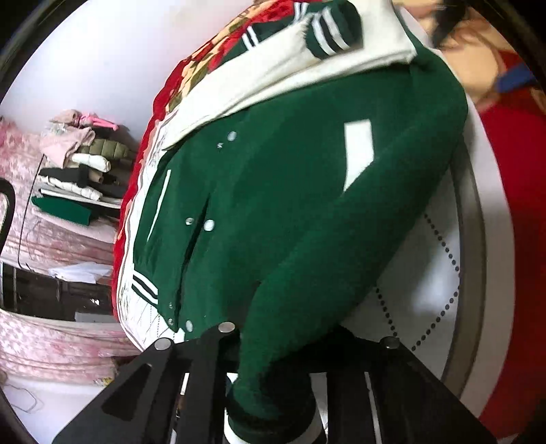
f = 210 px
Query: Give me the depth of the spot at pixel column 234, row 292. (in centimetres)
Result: 20.8 cm
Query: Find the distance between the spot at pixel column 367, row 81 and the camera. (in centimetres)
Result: 16.3 cm
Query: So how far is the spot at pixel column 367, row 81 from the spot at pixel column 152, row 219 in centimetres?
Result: 46.6 cm
